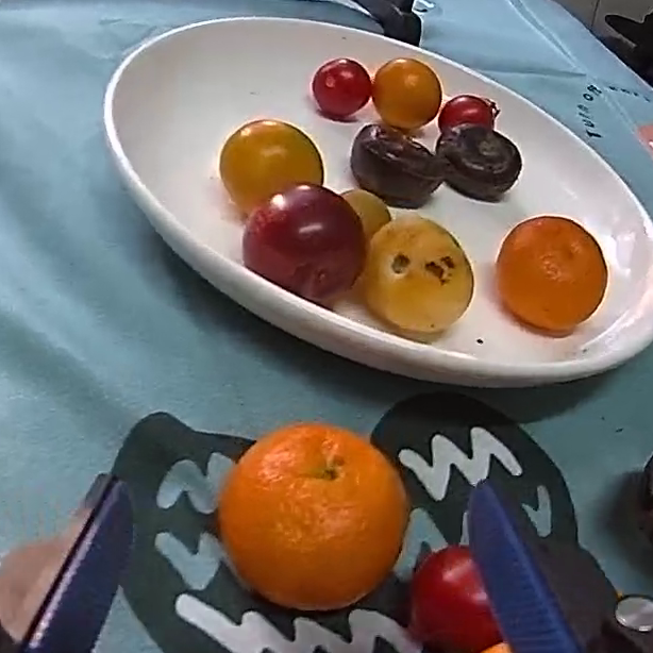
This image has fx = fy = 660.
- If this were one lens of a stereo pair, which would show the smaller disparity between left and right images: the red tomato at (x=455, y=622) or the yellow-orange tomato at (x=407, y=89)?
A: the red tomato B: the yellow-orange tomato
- B
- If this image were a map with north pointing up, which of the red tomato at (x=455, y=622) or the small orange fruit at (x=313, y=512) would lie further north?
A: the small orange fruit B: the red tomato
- A
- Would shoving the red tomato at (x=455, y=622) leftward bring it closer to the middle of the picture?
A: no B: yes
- B
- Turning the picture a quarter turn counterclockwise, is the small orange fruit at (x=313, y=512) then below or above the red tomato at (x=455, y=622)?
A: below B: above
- A
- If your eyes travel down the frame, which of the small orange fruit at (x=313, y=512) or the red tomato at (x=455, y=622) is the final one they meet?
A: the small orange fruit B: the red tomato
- B
